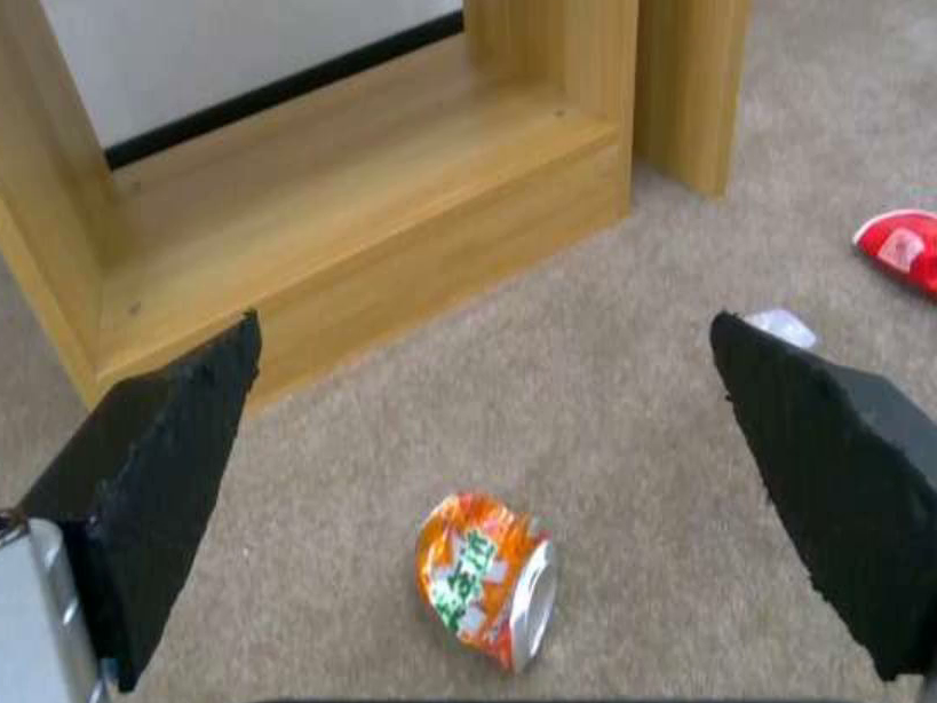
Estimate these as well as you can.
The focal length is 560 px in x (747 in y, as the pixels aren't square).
gripper aperture needed for the can near [486, 559]? Use mm. Just the number.
94
